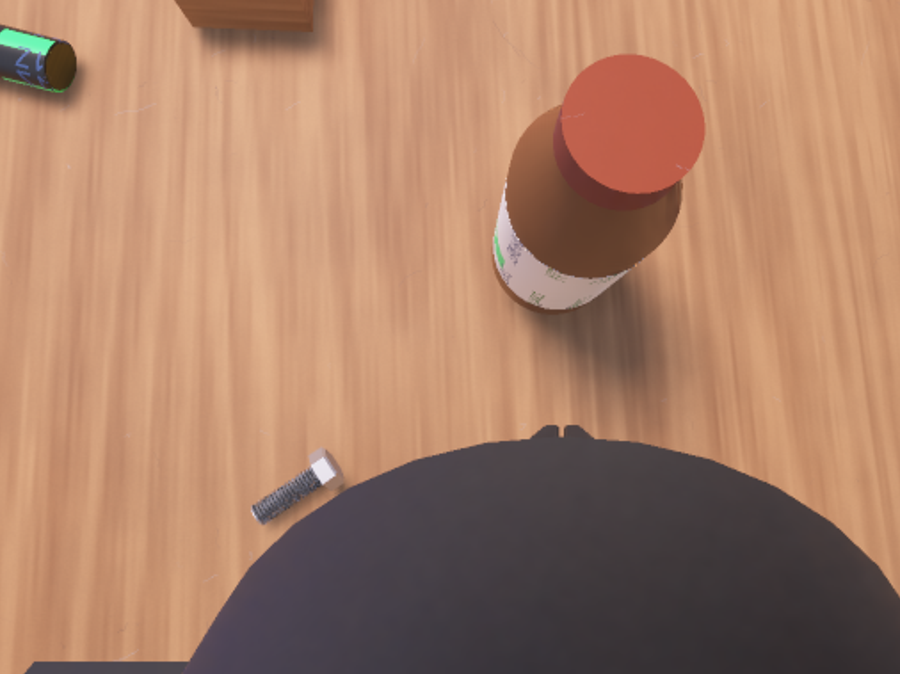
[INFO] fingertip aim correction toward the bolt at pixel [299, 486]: 9 centimetres to the left and 7 centimetres down
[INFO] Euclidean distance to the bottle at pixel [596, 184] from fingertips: 5 centimetres
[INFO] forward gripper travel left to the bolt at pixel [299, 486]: 9 centimetres
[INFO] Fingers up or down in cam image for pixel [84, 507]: Down
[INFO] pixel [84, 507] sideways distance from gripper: 16 centimetres to the left
